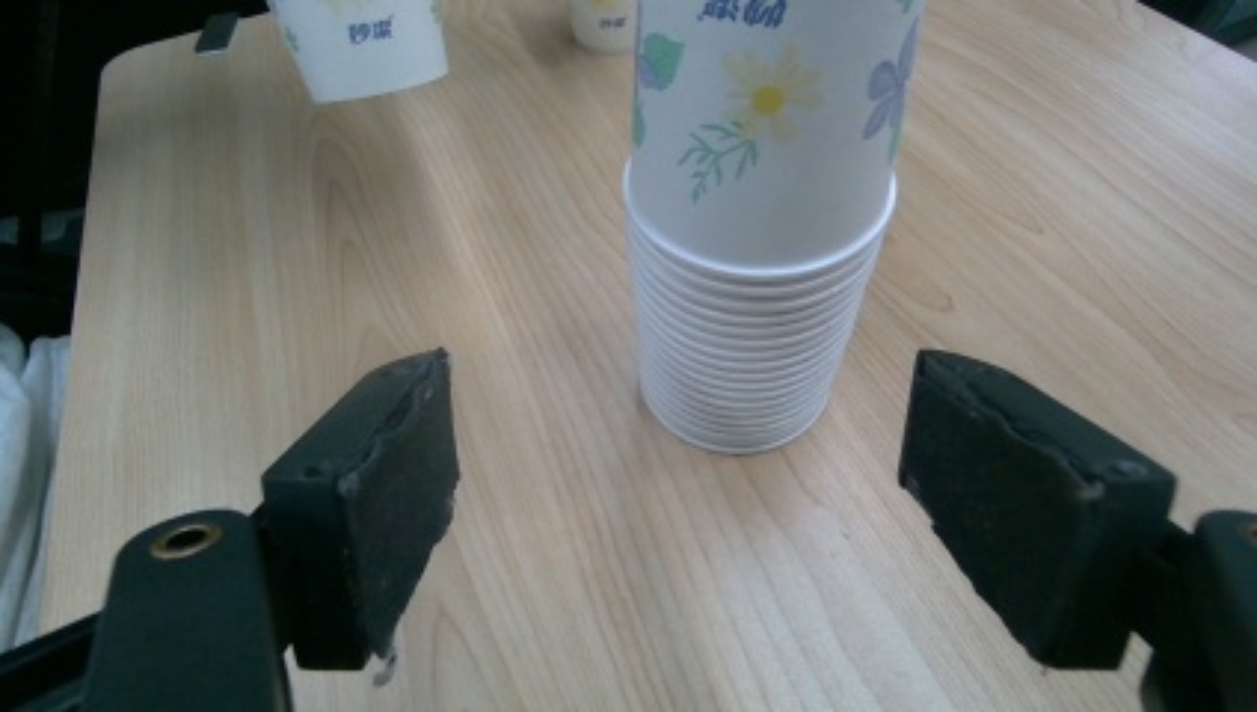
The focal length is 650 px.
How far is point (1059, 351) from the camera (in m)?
0.248
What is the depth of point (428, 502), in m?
0.087
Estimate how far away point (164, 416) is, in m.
0.259
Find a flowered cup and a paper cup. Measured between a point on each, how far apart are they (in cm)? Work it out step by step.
Flowered cup: at (769, 99), depth ≈ 12.4 cm
Paper cup: at (363, 43), depth ≈ 22.3 cm
Gap across the image ≈ 13.3 cm
Depth gap = 22.3 - 12.4 = 9.9 cm
Distance = √(gap across the image² + depth gap²) = √(13.3² + 9.9²) = 16.6 cm
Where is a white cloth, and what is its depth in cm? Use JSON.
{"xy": [34, 372], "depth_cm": 28.8}
